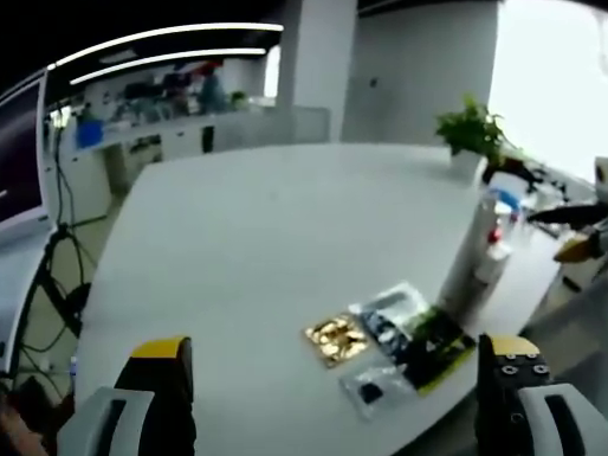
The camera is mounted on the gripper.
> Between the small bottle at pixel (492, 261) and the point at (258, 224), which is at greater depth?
The point at (258, 224), I'd say.
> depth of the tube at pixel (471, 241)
I'd estimate 24.8 cm.
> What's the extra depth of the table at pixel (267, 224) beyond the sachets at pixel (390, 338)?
Approximately 24.2 cm.
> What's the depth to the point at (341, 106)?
It's about 279.3 cm away.
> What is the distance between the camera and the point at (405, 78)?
Roughly 242.2 cm from the viewpoint.
